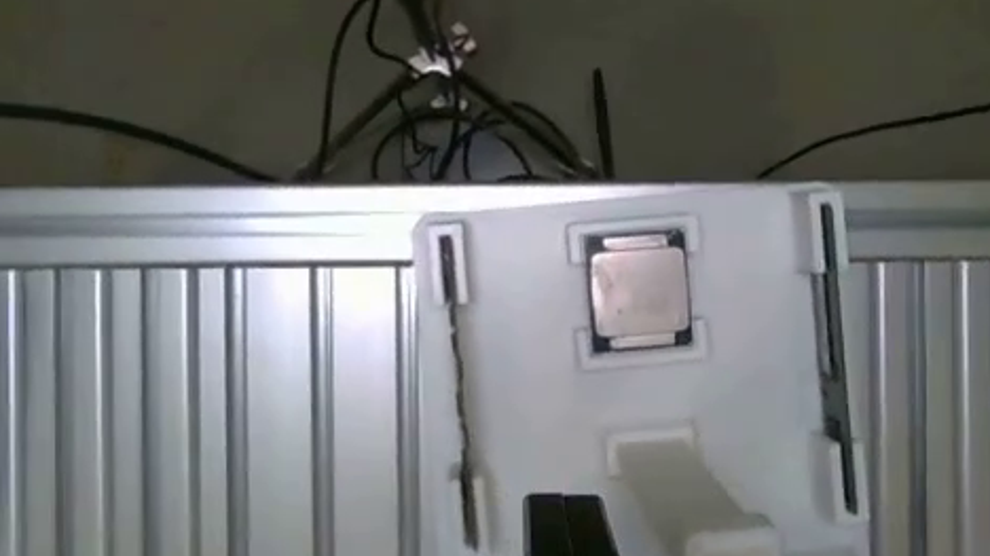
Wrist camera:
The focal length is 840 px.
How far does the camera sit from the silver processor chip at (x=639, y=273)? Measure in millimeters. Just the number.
366

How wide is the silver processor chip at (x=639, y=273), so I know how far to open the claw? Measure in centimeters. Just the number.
4.3

